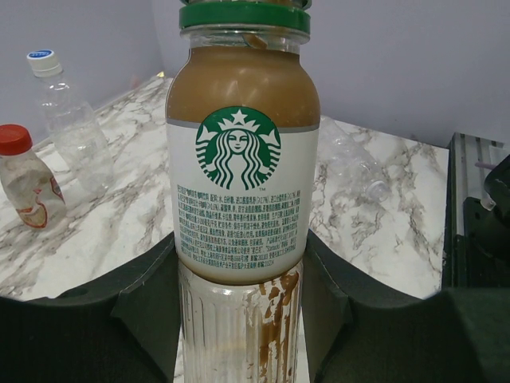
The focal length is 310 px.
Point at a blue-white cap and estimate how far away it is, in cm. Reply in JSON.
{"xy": [45, 64], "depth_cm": 36.4}
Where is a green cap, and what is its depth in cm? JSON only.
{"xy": [211, 12], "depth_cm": 8.4}
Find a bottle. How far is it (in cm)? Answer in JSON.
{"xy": [78, 139], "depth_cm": 43.6}
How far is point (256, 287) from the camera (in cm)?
10.7
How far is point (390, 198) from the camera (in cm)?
51.7
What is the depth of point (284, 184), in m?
0.098
